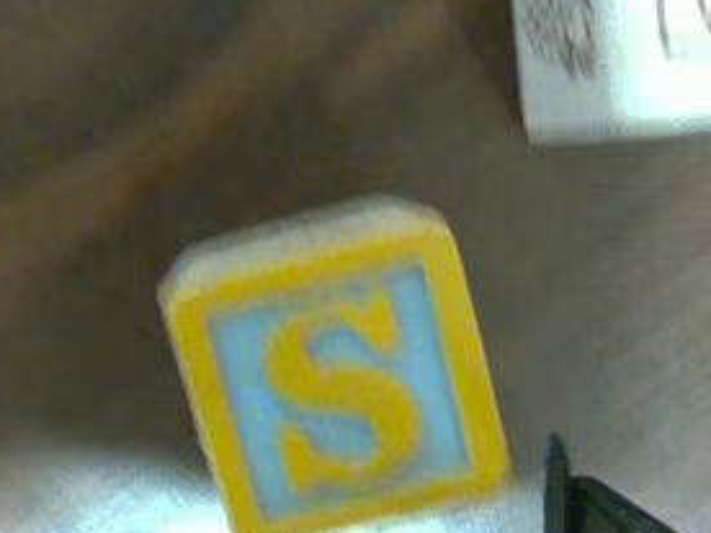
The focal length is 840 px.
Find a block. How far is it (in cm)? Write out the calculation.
Position in the image: (318, 310)
Endpoints: (191, 405), (476, 334)
Size in the image = sqrt((476 - 191)**2 + (405 - 334)**2) = 294 px
Actual size ~ 3.0 cm
Depth = focal length * actual size / size in the image = 840 * 3.0 / 294 = 8.6 cm
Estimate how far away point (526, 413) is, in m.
0.118
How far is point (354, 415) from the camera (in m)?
0.086
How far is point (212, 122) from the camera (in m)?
0.112
